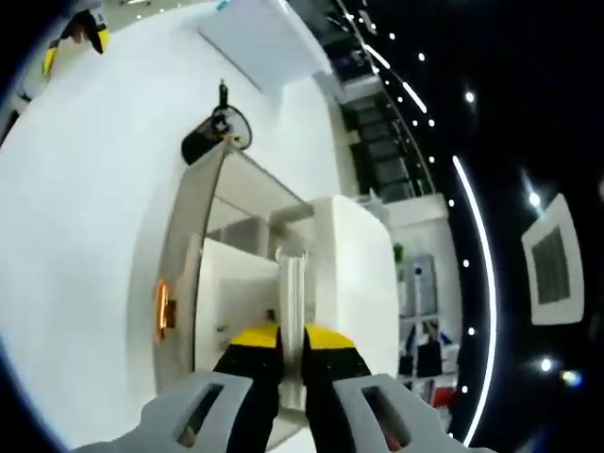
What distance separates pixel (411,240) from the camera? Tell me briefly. Somewhere near 180.7 inches.
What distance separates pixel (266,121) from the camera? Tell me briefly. Somewhere near 21.6 inches.
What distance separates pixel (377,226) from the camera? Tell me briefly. Somewhere near 10.0 inches.
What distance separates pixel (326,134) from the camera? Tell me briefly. Somewhere near 44.6 inches.
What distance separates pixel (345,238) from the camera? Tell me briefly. Somewhere near 7.2 inches.
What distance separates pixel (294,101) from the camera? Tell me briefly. Somewhere near 31.3 inches.
